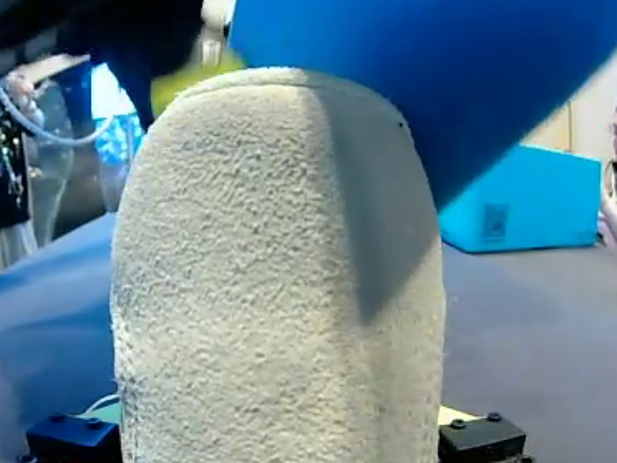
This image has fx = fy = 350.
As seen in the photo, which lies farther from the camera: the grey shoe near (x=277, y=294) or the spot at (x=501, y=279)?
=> the spot at (x=501, y=279)
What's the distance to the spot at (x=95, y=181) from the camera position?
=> approx. 75.1in
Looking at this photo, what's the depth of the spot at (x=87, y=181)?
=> approx. 74.8in
